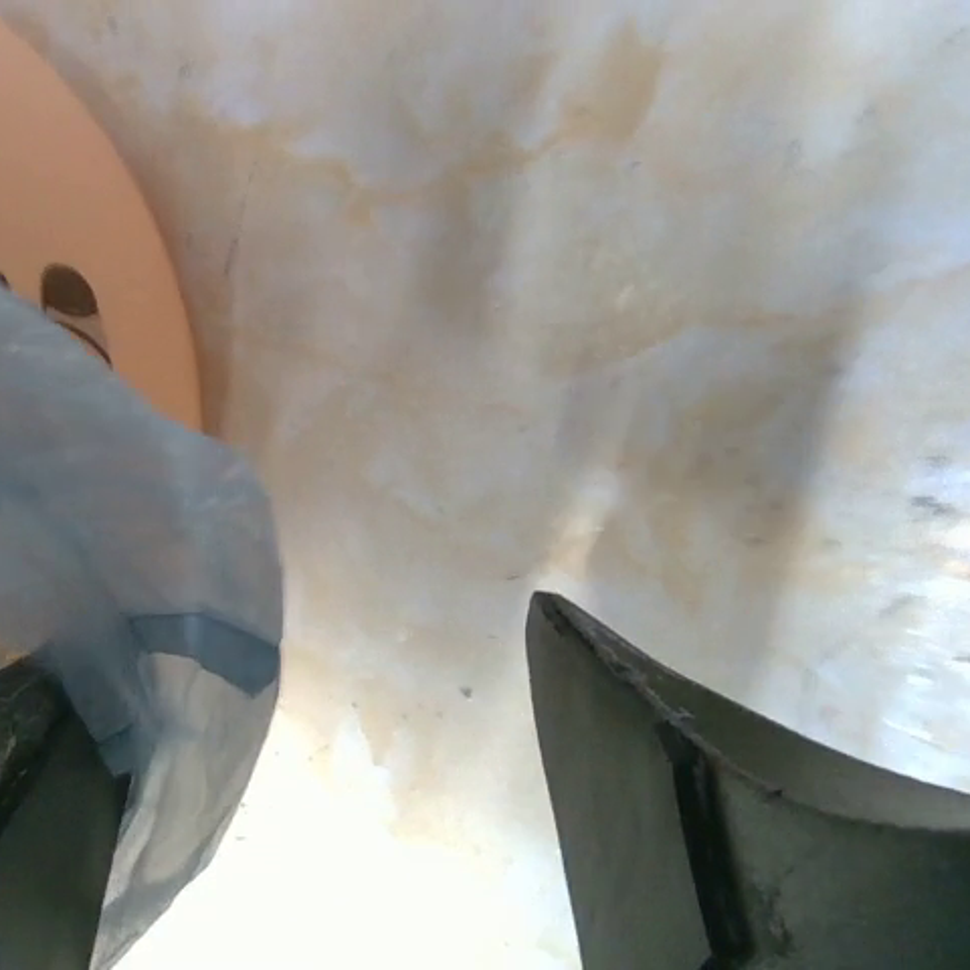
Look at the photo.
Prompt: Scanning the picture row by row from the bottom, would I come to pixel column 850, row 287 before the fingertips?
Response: no

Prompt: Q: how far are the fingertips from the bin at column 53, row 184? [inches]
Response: 3.5 in

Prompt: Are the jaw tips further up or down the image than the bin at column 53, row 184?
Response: down

